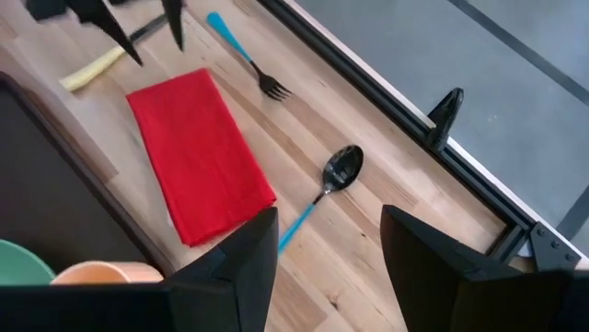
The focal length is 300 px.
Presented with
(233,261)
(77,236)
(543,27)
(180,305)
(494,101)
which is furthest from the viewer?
(543,27)

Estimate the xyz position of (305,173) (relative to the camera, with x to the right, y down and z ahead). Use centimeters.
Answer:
(0.6, 0.9, 39.3)

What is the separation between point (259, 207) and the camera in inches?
14.21

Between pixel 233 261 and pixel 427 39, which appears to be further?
pixel 427 39

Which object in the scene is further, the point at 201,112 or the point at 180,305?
the point at 201,112

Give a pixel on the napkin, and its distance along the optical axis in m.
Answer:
(199,158), 0.385 m

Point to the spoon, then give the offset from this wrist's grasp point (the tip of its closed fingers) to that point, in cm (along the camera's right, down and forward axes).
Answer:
(336, 175), offset (3.4, -0.8, 26.8)

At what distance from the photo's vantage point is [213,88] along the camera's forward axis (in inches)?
16.53

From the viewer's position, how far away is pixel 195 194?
36.4cm

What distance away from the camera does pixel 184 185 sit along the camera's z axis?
1.206 ft

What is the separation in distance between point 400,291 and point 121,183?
15.36 inches

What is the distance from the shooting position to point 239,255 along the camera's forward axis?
0.069m

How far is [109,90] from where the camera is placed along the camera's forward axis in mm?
418

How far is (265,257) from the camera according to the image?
0.082 m

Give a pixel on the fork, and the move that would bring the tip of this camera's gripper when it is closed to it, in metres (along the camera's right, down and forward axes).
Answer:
(248,60), offset (-0.086, -0.175, 0.330)

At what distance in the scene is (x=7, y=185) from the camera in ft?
1.214

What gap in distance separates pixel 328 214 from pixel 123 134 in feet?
0.956

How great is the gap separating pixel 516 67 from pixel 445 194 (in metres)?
1.498

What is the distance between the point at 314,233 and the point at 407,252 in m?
0.295

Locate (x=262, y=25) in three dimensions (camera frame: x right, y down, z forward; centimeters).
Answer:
(-5.8, -21.8, 46.1)
